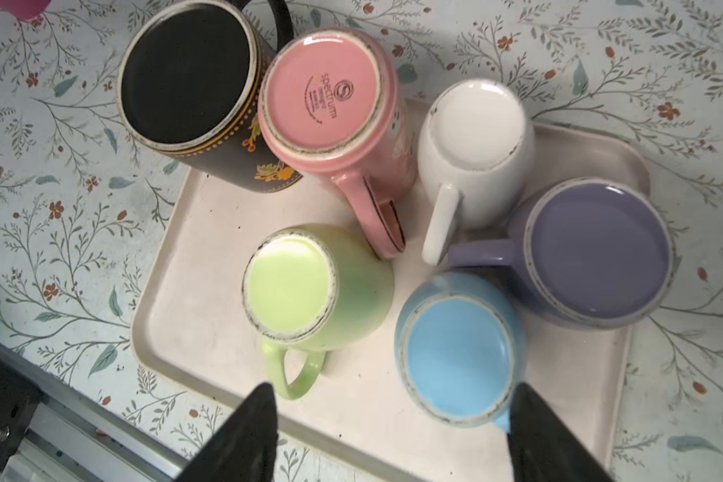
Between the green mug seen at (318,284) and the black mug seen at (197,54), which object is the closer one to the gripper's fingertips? green mug
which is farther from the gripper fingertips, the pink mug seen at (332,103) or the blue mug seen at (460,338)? pink mug
